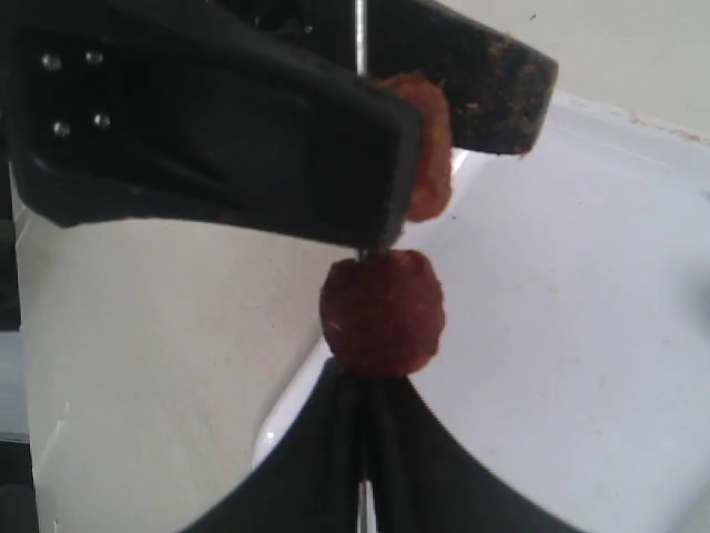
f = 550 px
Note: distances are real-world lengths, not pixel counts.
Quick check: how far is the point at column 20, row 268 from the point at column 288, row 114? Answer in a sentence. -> I'd say 0.906 m.
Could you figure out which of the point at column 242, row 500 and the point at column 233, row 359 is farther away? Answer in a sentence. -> It would be the point at column 233, row 359.
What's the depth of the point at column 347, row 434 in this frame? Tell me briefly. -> Roughly 0.086 m from the viewpoint.
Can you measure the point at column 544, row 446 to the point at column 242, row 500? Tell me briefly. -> Close to 0.171 m.
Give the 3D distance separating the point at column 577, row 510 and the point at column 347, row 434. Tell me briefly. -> Roughly 0.148 m in a straight line.
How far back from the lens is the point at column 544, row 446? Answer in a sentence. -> I'd estimate 0.209 m.
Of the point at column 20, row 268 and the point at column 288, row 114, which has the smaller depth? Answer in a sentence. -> It's the point at column 288, row 114.
